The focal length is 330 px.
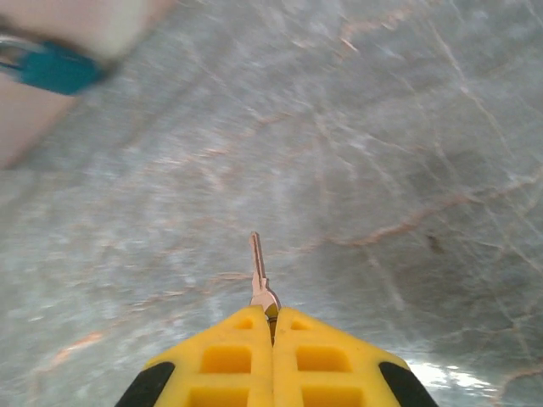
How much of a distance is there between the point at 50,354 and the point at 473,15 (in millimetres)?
271

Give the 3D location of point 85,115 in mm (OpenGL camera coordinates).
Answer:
(-104, 47, -181)

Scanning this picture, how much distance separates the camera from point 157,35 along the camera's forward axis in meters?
0.155

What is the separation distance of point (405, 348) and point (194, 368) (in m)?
0.079

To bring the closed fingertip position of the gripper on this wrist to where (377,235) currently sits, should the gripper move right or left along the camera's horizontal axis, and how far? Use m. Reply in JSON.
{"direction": "right", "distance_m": 0.035}

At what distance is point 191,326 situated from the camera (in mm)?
152

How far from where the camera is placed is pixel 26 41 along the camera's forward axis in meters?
0.130

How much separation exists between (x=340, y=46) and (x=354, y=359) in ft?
0.333

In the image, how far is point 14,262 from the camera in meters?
0.218

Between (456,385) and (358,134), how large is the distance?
0.288 ft

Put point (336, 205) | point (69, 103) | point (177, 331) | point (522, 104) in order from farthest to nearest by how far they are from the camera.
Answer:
point (69, 103) → point (177, 331) → point (336, 205) → point (522, 104)

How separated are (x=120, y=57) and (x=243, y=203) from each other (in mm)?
102

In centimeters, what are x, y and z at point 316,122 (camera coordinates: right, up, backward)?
(1.5, 2.9, -12.3)

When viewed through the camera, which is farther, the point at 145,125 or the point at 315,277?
the point at 145,125

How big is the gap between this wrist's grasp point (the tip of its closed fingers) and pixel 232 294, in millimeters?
52

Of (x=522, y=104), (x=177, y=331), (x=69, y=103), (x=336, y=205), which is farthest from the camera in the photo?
(x=69, y=103)

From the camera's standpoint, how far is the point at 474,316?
102 mm

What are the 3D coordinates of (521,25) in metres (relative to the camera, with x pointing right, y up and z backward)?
(0.071, 0.050, -0.094)

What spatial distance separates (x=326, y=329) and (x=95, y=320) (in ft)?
0.518

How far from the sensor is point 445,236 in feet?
0.344

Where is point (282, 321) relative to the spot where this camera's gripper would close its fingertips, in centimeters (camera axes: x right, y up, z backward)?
(0.1, 0.5, 1.2)

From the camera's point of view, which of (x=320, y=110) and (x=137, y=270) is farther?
(x=137, y=270)

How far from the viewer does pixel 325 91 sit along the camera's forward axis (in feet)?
0.396

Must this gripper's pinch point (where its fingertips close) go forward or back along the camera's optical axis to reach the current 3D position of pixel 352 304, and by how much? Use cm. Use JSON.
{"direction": "forward", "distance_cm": 2.5}

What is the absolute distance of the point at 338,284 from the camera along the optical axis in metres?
0.121

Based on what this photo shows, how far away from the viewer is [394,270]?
0.367 ft

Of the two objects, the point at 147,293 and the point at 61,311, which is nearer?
the point at 147,293
